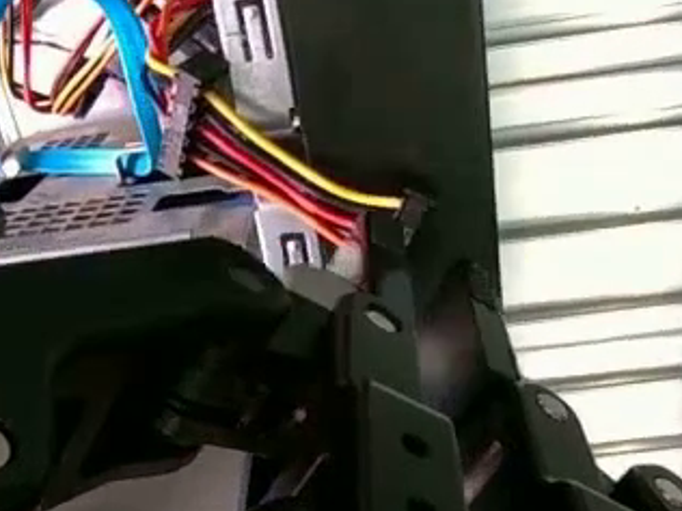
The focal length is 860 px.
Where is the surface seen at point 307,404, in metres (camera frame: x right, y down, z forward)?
(-0.005, 0.020, 0.116)

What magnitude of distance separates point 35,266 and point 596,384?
343 mm

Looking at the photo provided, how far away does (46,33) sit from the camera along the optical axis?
32.4cm

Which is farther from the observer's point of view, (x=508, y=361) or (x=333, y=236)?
(x=333, y=236)

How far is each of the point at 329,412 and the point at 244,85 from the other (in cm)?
8.4

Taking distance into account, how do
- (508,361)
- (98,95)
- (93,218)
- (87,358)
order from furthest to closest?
(98,95), (93,218), (508,361), (87,358)

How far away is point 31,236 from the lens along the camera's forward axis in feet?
0.732

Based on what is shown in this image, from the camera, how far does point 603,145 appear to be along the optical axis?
34.8cm

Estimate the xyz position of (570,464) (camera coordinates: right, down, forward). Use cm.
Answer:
(3.1, 2.8, 11.2)

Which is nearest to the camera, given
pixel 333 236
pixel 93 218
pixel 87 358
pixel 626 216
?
pixel 87 358

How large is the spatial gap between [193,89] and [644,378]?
0.984 feet

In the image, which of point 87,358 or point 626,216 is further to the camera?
point 626,216

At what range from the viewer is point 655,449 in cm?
40.9

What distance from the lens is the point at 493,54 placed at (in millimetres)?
335

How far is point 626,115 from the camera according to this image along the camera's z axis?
0.343 meters

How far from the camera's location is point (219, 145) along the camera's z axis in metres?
0.168

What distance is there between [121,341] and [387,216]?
77mm

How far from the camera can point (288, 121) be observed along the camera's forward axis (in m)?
0.172

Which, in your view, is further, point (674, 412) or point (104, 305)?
point (674, 412)

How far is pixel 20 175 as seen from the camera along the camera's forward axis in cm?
27.4

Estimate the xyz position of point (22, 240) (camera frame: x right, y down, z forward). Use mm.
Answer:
(-82, -4, 221)

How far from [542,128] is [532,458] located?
25.5cm

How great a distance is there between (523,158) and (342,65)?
0.667ft
